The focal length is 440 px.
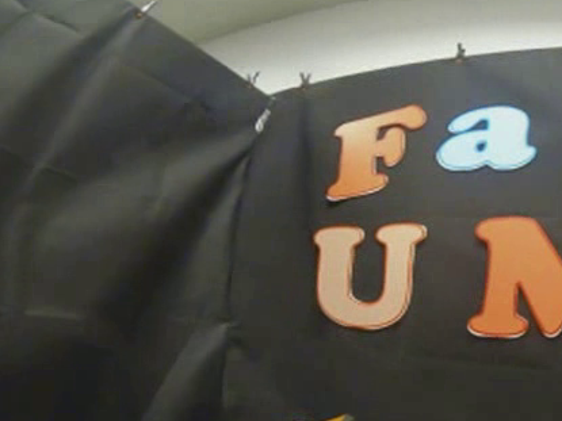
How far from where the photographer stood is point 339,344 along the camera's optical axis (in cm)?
104.6

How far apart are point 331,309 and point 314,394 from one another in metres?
0.27

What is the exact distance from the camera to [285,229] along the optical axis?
4.240 feet

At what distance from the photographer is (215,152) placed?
1.41 m

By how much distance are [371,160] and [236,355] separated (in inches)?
30.21

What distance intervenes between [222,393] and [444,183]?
97.0 cm

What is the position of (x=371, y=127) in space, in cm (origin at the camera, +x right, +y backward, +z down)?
(25.0, -123.5, -27.5)

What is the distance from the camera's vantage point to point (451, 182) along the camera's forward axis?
99.5 cm

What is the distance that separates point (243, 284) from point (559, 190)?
0.95 meters

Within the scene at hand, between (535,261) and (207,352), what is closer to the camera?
(535,261)

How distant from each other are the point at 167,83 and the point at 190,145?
245 mm

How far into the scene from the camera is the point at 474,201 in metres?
0.94

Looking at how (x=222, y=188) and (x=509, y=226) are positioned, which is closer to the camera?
(x=509, y=226)

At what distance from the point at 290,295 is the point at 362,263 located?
249mm

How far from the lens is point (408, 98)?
3.941 ft

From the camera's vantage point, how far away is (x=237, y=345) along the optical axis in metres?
1.28

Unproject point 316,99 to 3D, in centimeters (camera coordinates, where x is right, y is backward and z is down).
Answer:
(9.4, -145.7, -42.9)

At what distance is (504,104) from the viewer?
0.99 m

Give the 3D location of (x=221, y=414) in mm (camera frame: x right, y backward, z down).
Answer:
(-249, -1228, 692)

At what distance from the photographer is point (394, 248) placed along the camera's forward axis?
1.03 meters
